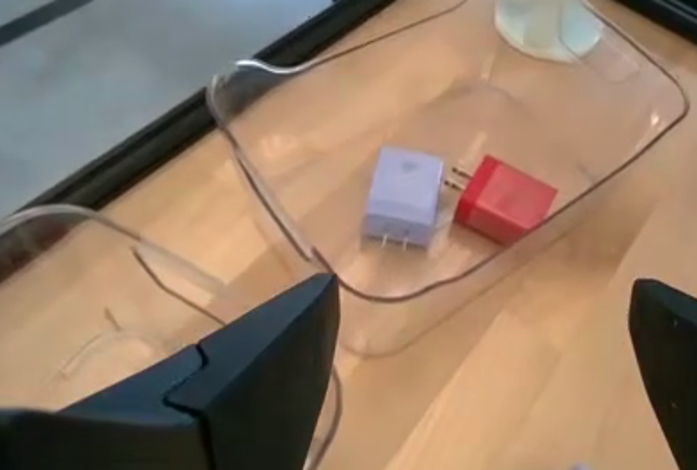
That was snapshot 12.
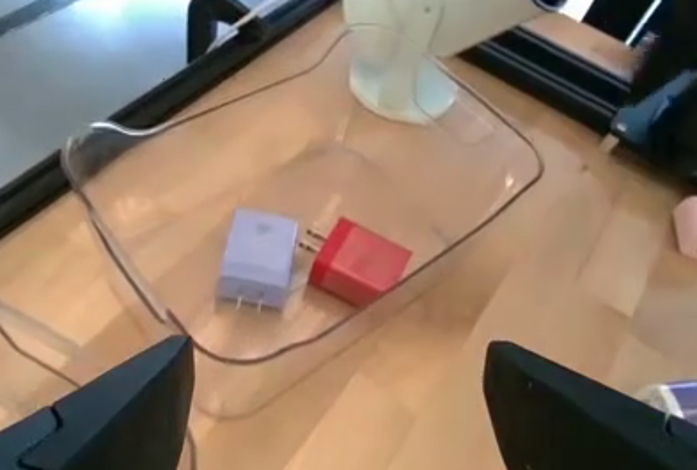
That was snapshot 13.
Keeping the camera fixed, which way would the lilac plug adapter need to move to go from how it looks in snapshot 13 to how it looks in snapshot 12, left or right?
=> right
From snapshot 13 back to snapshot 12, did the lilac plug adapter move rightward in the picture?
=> yes
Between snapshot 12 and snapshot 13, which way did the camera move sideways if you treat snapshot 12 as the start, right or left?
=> right
